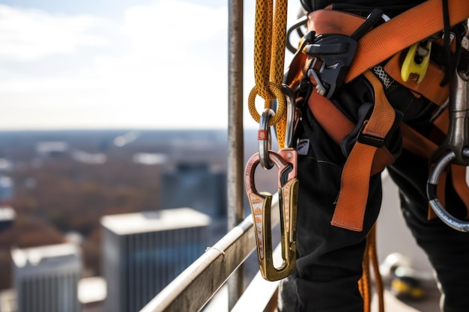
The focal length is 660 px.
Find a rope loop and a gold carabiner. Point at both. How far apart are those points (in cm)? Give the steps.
Rope loop: pixel (268, 103), depth: about 110.7 cm
Gold carabiner: pixel (264, 212), depth: about 107.7 cm
Difference in the image plane: about 18.0 cm
Depth difference = 110.7 - 107.7 = 3.0 cm
Distance = sqrt(difference in the image plane^2 + depth difference^2) = sqrt(18.0^2 + 3.0^2) = 18.2 cm
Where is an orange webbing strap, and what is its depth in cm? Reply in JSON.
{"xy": [362, 163], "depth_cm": 109.8}
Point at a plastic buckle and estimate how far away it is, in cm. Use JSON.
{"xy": [333, 59], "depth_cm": 113.0}
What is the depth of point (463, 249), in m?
1.298
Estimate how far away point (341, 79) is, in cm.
112.9
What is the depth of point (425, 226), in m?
1.343
